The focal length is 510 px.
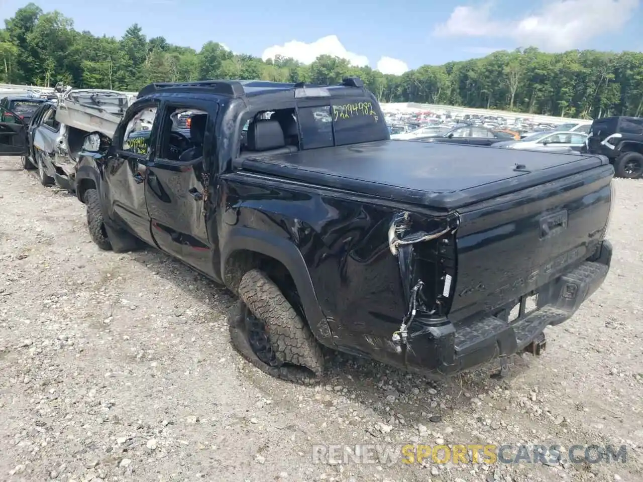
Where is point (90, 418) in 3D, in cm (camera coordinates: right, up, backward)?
(-139, -107, -307)

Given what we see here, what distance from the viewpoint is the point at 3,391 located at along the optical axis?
3318 mm

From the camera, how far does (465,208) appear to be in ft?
7.85

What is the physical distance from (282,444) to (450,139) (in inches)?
605

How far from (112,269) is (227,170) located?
9.12 feet

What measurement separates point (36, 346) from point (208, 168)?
1927mm

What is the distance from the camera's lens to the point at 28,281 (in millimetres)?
5176

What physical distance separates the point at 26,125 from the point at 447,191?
12.1 m

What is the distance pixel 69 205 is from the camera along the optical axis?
28.4 ft

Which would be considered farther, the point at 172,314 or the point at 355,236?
the point at 172,314

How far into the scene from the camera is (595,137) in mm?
14953

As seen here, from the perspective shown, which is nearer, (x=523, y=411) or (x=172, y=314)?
(x=523, y=411)

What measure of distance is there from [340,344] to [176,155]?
2.29 m

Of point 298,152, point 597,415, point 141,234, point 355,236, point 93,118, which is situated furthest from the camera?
point 93,118

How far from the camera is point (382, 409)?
3201 millimetres

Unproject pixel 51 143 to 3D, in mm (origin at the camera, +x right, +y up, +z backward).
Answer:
(-4852, 1756, -9180)

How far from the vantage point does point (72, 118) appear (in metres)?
8.50

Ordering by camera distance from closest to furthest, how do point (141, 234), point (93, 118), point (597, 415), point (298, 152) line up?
point (597, 415) < point (298, 152) < point (141, 234) < point (93, 118)

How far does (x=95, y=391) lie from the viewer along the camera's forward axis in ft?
11.0

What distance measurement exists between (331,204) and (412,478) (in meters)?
1.48

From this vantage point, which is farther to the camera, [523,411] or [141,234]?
[141,234]

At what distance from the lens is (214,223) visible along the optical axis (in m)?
3.66

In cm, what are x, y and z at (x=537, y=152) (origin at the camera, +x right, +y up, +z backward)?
(164, 67, -389)
